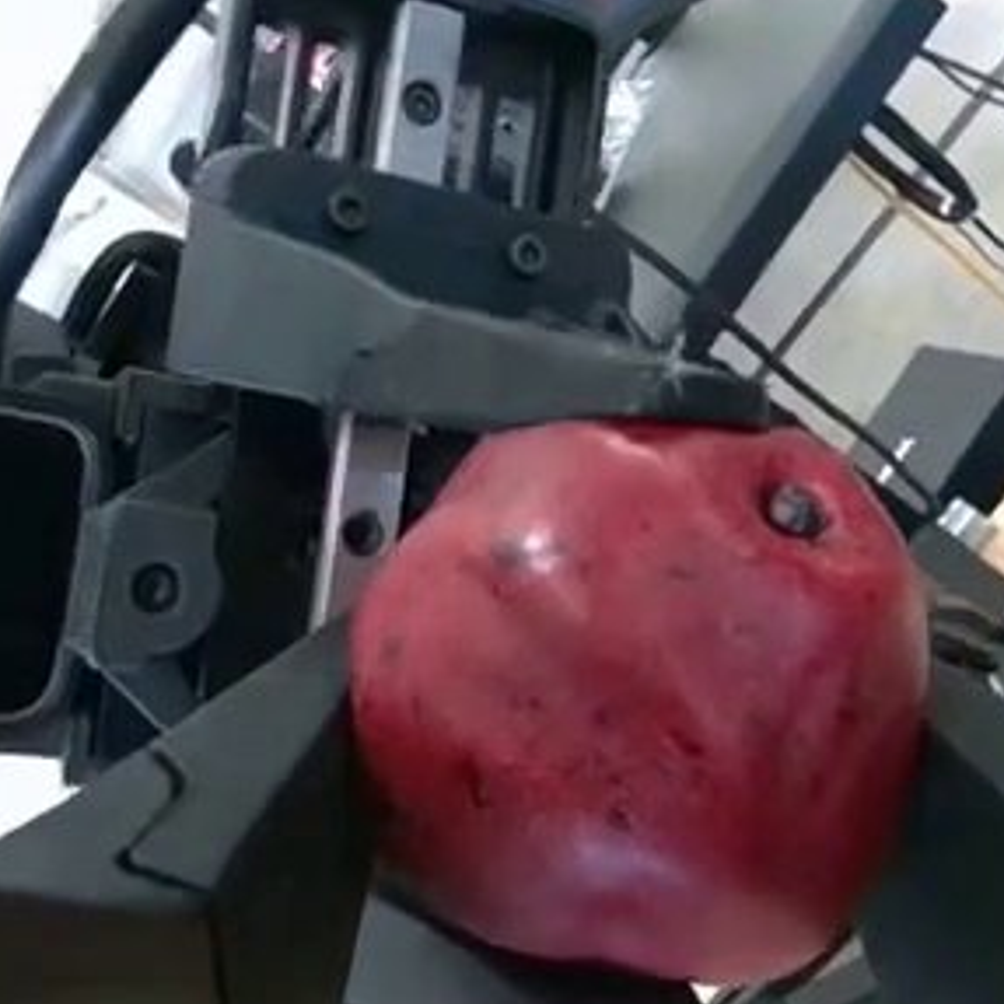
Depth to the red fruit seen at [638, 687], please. The depth is 77 millimetres.
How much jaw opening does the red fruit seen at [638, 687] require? Somewhere near 42 millimetres.
